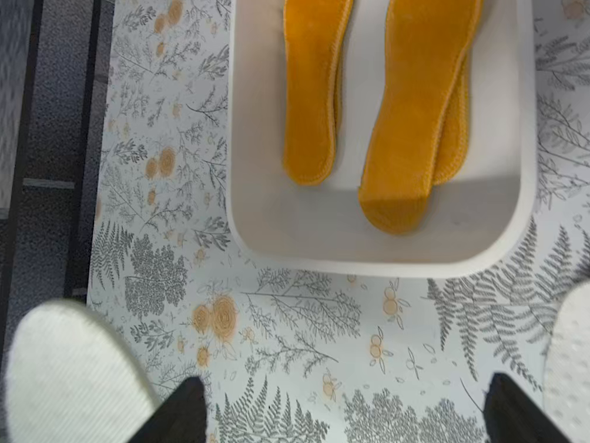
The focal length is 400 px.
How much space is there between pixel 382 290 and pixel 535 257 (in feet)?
0.388

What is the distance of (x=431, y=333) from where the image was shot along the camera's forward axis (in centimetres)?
29.3

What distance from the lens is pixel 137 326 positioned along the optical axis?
1.906 feet

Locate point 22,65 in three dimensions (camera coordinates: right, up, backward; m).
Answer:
(-0.428, 0.235, -0.660)

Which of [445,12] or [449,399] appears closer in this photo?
[445,12]

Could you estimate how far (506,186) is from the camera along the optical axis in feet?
0.818

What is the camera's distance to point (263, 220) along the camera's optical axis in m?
0.355

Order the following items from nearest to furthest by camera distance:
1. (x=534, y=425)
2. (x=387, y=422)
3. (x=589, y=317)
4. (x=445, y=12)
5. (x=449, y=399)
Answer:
(x=534, y=425) < (x=589, y=317) < (x=445, y=12) < (x=449, y=399) < (x=387, y=422)

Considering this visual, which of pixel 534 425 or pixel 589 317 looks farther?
pixel 589 317

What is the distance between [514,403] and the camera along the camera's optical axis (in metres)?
0.086

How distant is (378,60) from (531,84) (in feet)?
0.521

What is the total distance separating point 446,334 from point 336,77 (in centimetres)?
21.9

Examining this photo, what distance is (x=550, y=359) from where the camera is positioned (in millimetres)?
235

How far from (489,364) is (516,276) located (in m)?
0.059

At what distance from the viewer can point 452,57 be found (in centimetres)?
25.6

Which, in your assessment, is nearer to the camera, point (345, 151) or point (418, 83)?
point (418, 83)

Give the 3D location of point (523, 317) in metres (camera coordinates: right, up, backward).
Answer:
(0.151, -0.058, -0.251)

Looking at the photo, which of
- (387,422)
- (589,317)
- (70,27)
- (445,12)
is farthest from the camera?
(70,27)

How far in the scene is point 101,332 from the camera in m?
0.122

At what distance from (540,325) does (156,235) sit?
46.6cm

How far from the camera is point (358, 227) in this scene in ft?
1.101

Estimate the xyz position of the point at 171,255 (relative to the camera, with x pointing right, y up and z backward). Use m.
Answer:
(-0.152, -0.037, -0.534)

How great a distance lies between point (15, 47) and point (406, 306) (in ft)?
2.307
